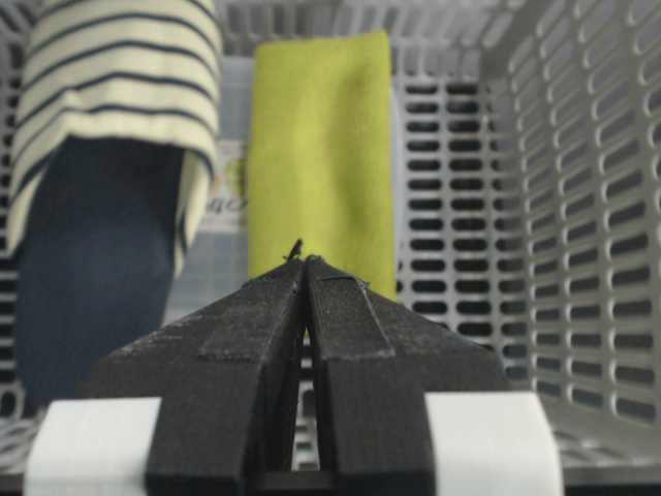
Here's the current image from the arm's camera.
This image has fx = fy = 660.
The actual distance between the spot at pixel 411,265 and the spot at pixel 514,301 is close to 0.06 meters.
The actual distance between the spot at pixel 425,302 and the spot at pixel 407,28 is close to 0.16 meters.
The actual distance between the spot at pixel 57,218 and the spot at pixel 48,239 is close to 0.01 meters.
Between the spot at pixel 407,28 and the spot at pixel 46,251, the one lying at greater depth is the spot at pixel 407,28.
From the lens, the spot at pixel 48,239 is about 0.32 meters away.
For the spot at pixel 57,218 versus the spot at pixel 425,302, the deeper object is the spot at pixel 425,302.
